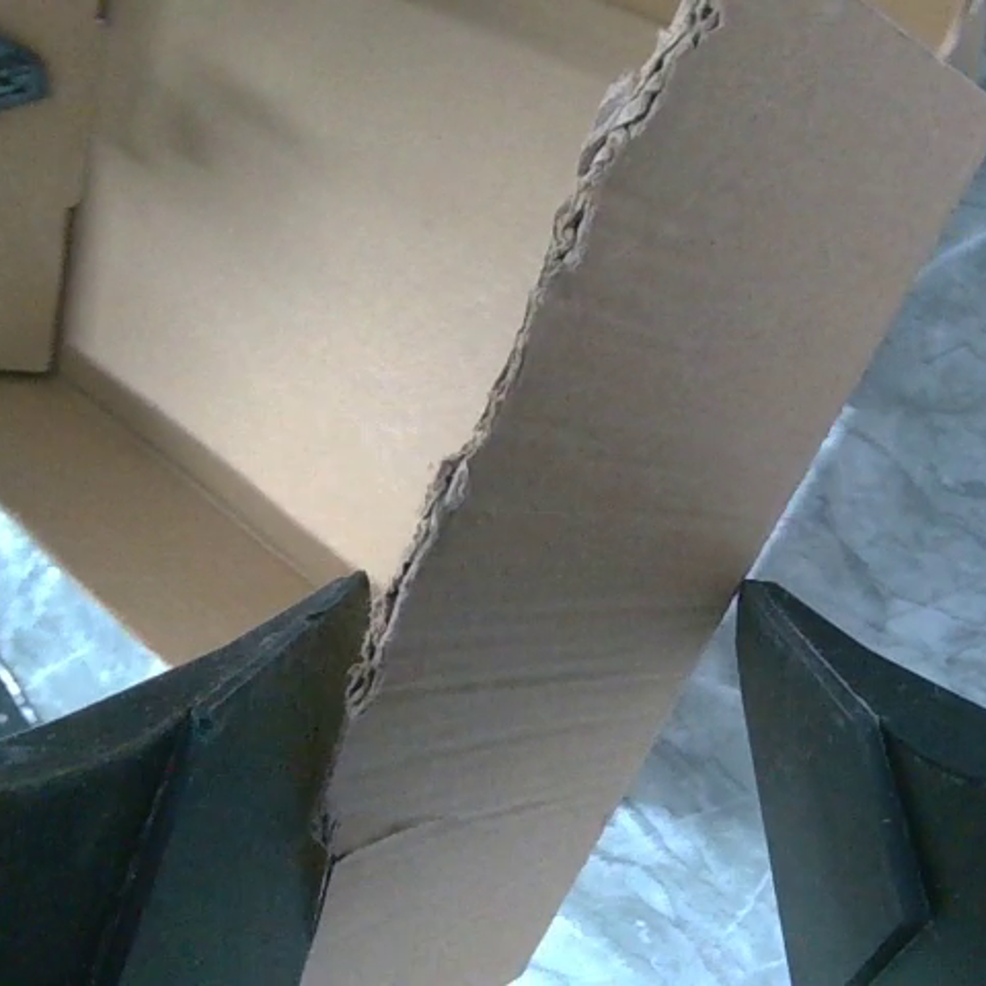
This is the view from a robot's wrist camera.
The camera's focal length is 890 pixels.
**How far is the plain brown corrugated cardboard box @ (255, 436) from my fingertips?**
around 15.8 centimeters

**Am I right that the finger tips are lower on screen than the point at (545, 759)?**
no

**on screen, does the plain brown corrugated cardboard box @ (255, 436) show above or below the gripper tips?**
above

